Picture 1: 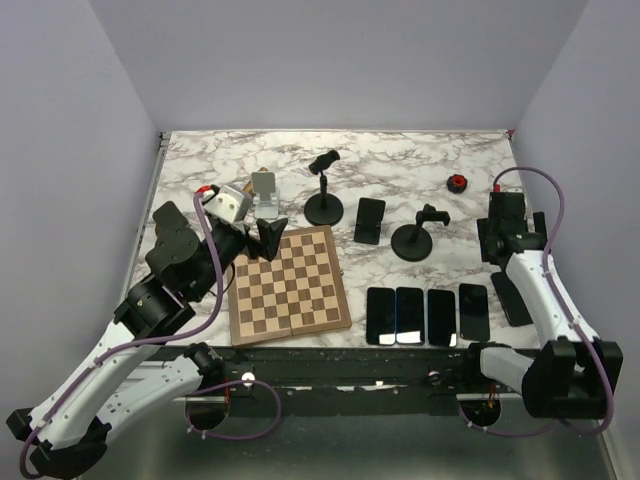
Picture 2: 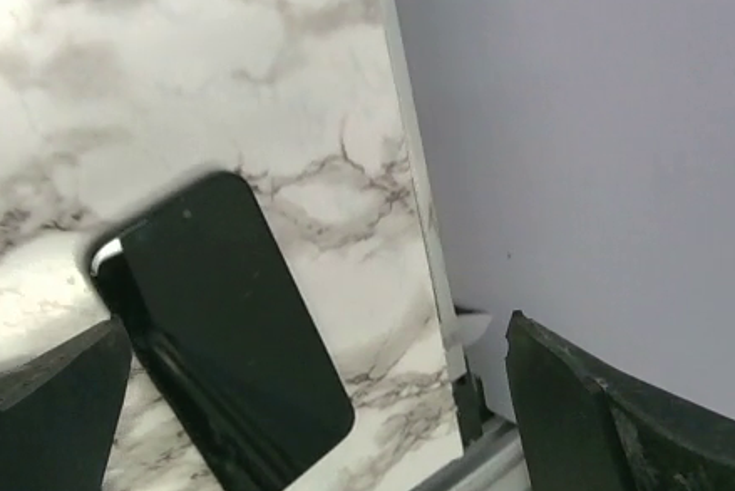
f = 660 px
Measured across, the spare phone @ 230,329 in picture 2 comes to 3 inches.
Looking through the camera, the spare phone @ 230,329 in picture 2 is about 11 inches away.
